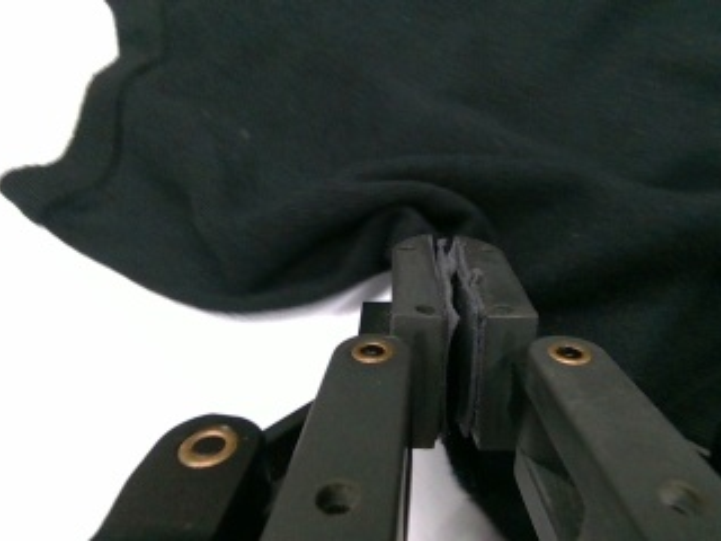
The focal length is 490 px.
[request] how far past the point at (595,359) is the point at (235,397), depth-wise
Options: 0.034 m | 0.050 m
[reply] 0.050 m
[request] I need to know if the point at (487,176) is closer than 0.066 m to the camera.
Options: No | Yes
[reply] No
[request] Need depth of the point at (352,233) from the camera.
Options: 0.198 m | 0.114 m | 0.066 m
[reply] 0.114 m
